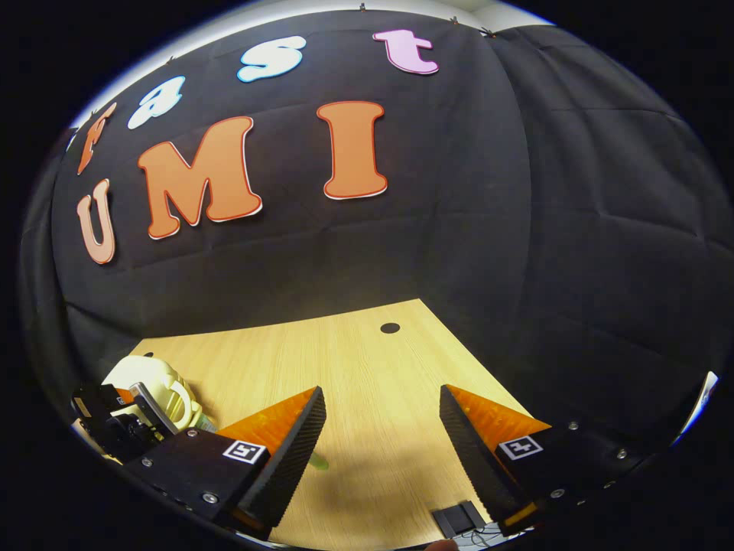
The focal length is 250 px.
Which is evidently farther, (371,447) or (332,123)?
(332,123)

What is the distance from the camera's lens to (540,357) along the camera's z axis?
57.2 cm

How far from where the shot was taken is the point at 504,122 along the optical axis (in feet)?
1.506

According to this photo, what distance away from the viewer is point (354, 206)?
591 millimetres

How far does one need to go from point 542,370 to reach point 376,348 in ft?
1.791

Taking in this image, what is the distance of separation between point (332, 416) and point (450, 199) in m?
0.655

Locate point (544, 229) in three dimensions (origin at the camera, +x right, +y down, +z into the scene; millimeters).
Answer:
(451, -136, 498)

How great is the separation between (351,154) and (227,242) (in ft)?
1.308

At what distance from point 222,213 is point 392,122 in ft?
1.627

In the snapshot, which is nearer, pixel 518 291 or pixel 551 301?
pixel 551 301

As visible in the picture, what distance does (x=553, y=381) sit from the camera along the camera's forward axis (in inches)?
20.94

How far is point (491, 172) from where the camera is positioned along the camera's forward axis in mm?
550

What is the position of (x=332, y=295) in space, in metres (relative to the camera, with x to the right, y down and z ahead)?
(-0.096, 0.062, 0.691)

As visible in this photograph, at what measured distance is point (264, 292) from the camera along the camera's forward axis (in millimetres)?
645

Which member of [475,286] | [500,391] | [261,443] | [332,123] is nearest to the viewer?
[261,443]

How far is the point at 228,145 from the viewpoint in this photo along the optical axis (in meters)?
0.448

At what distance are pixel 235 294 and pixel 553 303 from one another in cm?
88.4

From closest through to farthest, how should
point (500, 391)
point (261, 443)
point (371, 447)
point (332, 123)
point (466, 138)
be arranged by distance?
point (261, 443) < point (371, 447) < point (500, 391) < point (332, 123) < point (466, 138)

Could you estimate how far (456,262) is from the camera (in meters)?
0.716

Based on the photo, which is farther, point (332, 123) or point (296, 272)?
point (296, 272)

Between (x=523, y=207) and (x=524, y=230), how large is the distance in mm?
69

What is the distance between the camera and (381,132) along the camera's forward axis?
0.515 m

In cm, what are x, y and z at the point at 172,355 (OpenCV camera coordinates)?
(-61.5, 27.6, 55.1)
